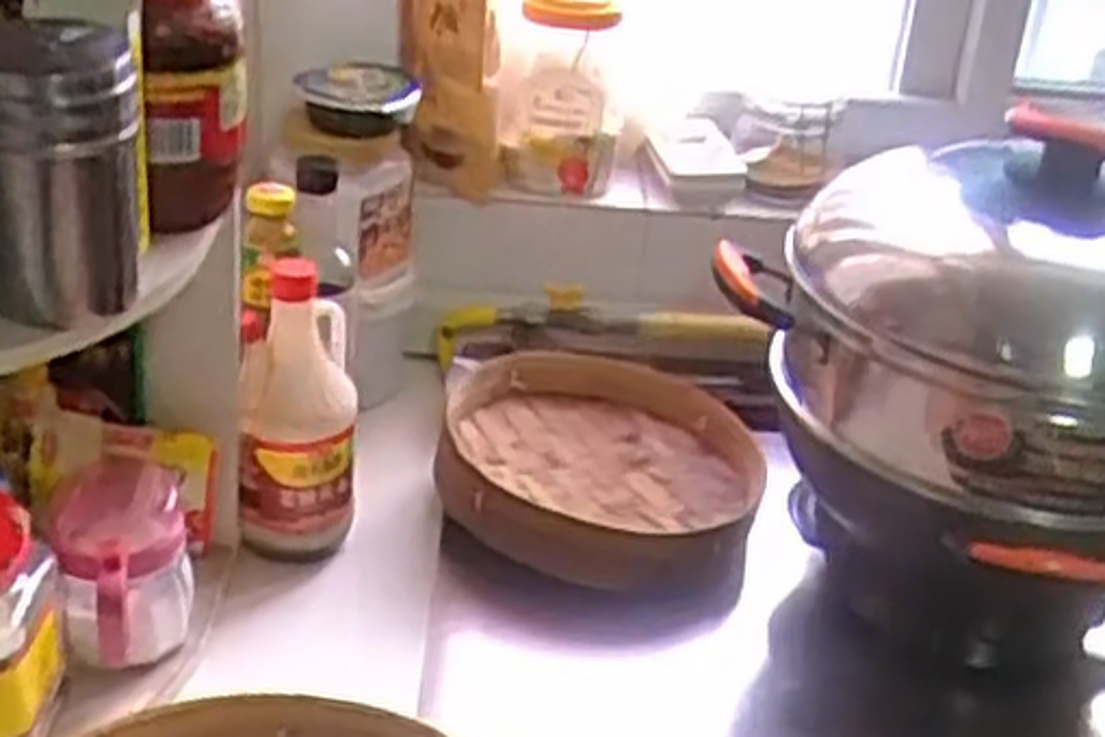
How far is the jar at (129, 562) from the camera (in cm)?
86.7
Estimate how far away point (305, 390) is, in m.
0.95
